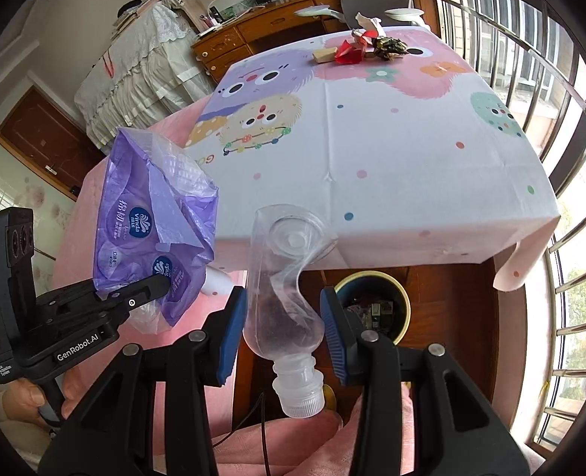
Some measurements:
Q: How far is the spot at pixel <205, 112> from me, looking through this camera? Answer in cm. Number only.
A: 48.0
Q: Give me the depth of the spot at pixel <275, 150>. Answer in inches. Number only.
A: 12.8
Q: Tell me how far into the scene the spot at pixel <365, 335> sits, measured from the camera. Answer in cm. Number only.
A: 8.0
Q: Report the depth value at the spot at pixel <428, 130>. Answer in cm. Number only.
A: 24.6
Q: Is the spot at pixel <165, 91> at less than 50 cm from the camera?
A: nope
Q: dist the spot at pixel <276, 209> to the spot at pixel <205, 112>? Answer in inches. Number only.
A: 19.4
